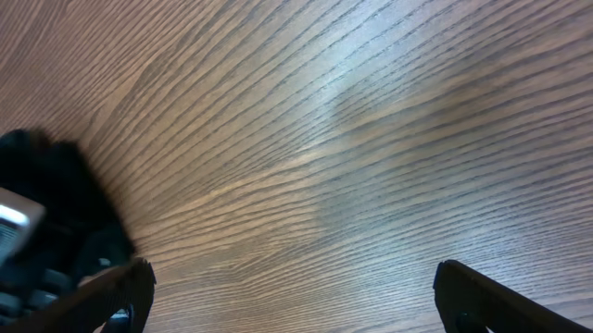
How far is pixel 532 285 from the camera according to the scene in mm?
203

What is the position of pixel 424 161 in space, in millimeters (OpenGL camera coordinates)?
(88, 2, -200)

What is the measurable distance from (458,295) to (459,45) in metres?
0.148

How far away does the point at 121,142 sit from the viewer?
28.9cm

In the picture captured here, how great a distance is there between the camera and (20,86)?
0.312 m

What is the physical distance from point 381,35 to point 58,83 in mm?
304

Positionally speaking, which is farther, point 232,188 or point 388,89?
point 232,188

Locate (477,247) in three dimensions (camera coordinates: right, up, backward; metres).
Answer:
(0.128, -0.057, -0.207)

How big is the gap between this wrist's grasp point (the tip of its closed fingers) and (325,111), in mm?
140

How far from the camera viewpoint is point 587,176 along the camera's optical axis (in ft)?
0.565

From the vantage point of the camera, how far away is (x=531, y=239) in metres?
0.193

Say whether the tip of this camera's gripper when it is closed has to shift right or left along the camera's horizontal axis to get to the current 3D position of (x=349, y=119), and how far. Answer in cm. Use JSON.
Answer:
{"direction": "right", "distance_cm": 3.9}

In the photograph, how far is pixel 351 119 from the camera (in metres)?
0.208

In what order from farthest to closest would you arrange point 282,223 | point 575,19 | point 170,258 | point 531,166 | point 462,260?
point 170,258
point 282,223
point 462,260
point 531,166
point 575,19

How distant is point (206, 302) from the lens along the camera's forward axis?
323mm

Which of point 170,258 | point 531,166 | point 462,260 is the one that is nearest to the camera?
point 531,166

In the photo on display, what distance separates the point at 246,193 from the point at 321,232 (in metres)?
0.071

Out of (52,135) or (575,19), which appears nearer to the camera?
(575,19)

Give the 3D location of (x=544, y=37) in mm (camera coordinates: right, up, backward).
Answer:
(134, 68, -159)

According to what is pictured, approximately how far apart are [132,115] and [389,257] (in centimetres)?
25.5

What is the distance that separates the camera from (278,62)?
0.212 m

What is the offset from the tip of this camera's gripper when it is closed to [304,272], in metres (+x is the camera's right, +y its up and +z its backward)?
(0.010, -0.060, -0.170)

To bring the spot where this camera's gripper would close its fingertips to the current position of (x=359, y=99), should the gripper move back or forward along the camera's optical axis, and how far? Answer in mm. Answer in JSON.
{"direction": "forward", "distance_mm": 107}

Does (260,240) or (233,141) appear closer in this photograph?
(233,141)

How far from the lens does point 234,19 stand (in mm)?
213

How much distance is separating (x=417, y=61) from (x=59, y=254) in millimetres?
347

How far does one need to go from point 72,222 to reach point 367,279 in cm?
28.9
